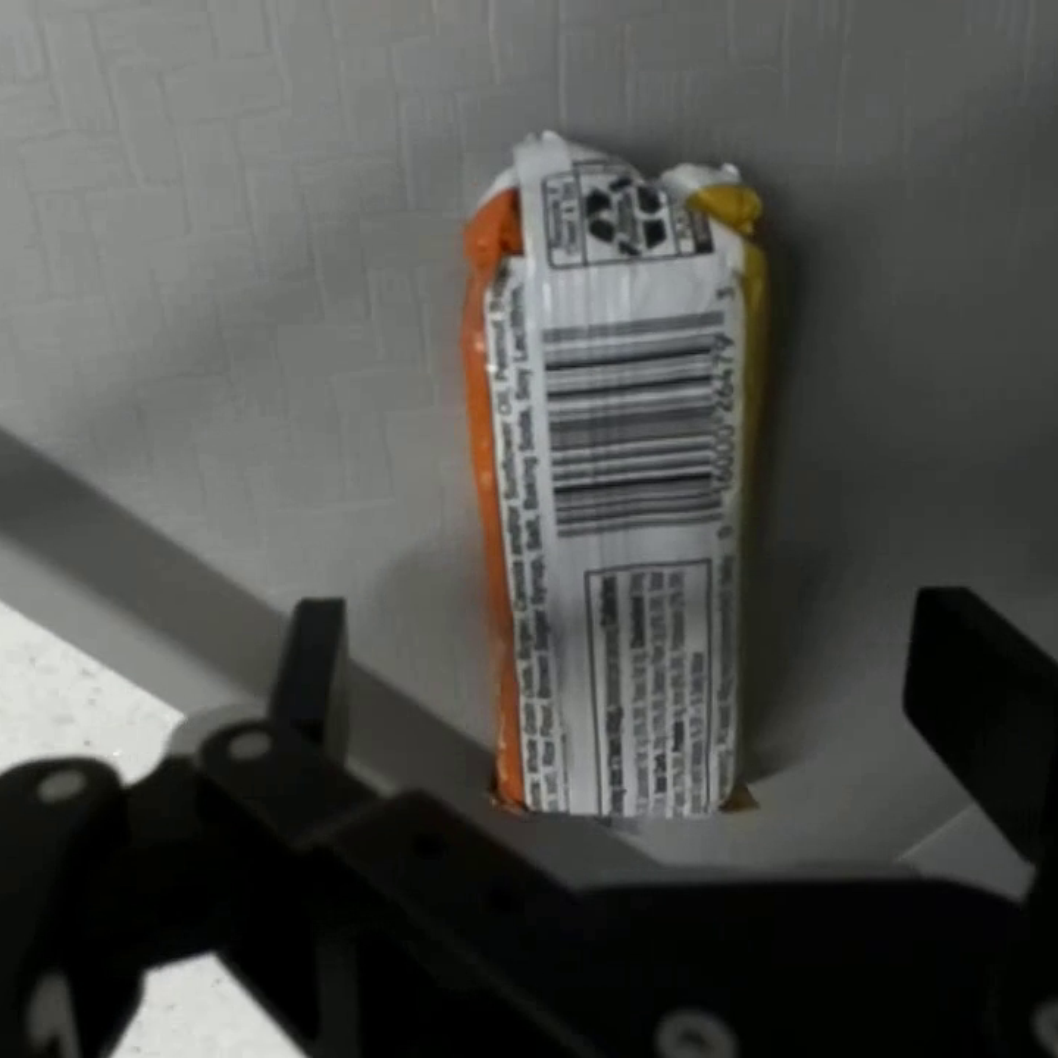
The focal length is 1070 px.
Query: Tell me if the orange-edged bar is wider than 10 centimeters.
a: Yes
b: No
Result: b
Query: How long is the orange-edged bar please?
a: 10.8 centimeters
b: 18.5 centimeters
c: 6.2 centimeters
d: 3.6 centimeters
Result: a
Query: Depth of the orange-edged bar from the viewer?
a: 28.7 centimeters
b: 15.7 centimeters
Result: b
